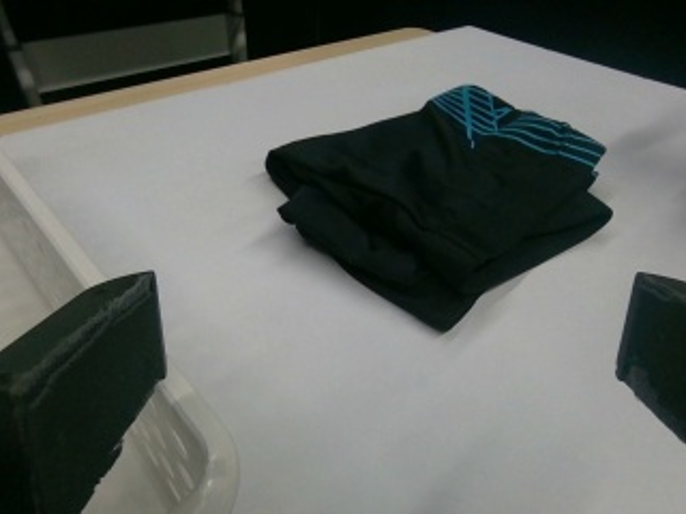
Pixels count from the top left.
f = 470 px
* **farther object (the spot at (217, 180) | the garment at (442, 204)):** spot at (217, 180)
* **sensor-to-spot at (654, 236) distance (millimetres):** 293
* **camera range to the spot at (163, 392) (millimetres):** 88
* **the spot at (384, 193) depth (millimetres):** 246
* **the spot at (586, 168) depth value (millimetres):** 300
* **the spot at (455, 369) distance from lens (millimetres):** 208
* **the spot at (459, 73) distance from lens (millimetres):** 509
